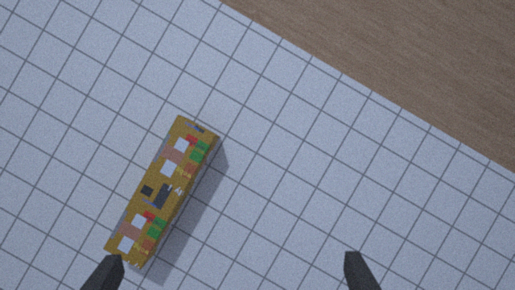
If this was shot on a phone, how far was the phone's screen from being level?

1°

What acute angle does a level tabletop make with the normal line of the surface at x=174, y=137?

90°

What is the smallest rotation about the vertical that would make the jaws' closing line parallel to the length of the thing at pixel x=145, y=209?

60°

